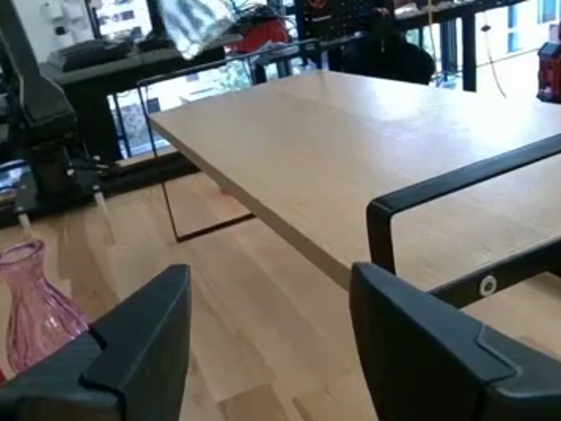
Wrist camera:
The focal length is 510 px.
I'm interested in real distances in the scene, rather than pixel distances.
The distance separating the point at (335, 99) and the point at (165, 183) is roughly 39.4 cm.
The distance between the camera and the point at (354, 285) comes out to 10.6 cm.
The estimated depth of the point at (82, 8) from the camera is 303.5 cm.
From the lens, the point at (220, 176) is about 30.9 cm away.
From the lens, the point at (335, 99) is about 42.7 cm away.
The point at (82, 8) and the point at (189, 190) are 286.1 cm apart.
